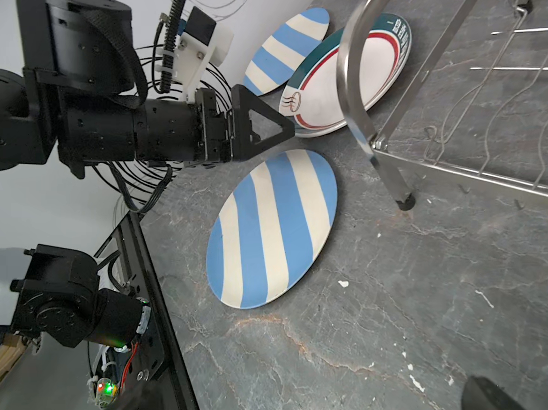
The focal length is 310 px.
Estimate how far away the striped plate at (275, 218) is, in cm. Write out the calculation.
True span ≈ 20.1 cm
Edge pixels: (221, 301), (321, 156)
Span in the image = sqrt((321 - 221)^2 + (301 - 156)^2) = 176 px
Distance = focal length * true span / span in the image = 310 * 20.1 / 176 = 35.4 cm
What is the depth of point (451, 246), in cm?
25.2
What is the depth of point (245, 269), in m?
0.369
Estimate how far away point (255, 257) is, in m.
0.371
